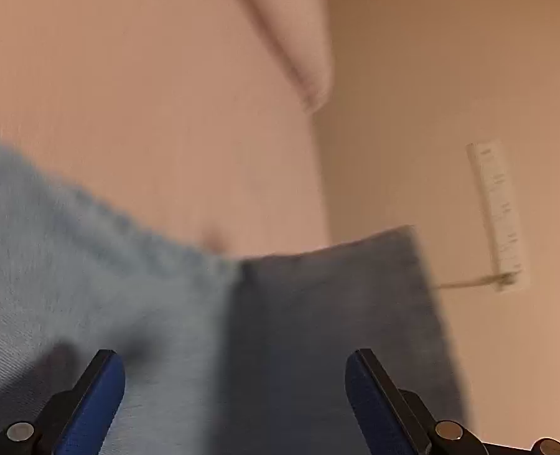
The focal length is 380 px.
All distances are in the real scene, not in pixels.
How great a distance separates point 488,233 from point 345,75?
61.8cm

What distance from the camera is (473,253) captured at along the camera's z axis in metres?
0.951

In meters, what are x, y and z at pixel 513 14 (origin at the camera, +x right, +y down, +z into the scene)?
(0.801, -0.716, 0.952)

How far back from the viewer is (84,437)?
74 mm

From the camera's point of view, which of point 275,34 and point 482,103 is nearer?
point 275,34

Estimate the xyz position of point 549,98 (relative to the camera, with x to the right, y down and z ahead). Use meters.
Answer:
(0.847, -0.406, 0.916)

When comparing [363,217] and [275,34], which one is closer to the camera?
[275,34]

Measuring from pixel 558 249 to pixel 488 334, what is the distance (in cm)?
31.7

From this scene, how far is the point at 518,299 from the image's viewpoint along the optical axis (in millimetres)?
884

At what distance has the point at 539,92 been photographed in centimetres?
92.5

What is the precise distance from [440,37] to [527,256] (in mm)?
697

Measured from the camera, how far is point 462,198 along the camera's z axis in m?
0.977

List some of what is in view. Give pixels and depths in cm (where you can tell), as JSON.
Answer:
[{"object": "white power strip", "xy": [499, 213], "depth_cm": 93.6}, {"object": "cloth", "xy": [328, 324]}]

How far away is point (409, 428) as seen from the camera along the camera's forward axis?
0.077 meters

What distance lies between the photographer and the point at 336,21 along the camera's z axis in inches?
43.71

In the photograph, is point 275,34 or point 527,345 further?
point 527,345

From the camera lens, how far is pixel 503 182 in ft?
3.081

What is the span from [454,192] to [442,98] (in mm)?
280
